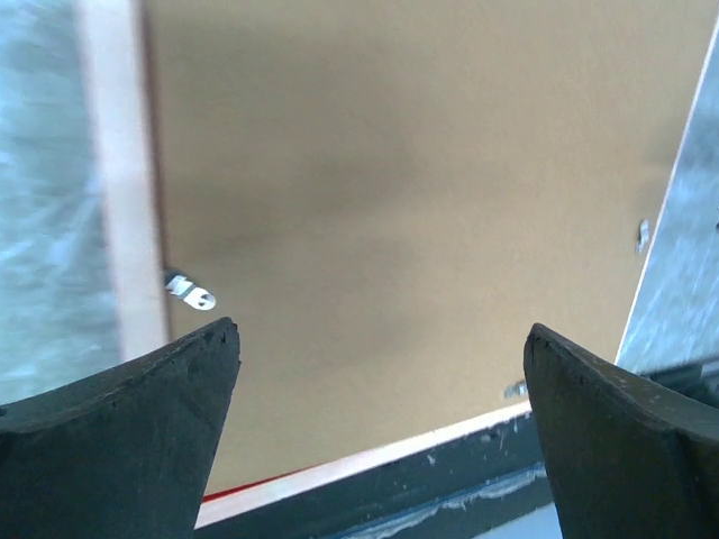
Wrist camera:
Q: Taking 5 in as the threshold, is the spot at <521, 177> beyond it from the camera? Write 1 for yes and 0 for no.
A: 1
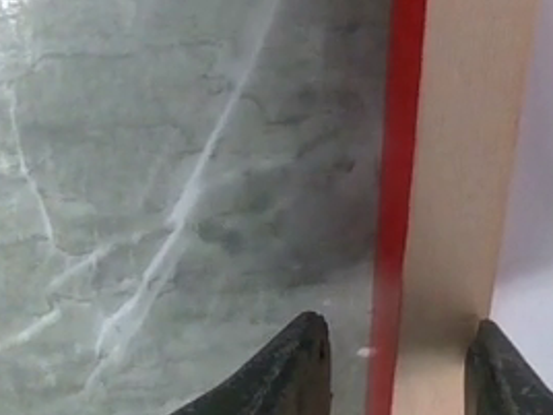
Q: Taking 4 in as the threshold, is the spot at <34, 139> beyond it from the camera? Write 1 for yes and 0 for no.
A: 1
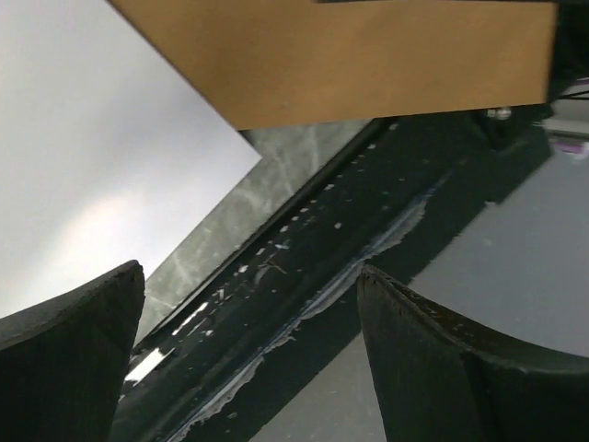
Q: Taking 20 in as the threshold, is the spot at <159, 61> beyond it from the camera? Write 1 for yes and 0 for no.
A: 0
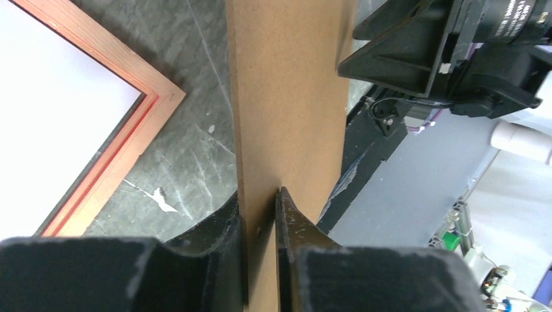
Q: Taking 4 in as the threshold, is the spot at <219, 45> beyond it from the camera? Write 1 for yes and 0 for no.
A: 1
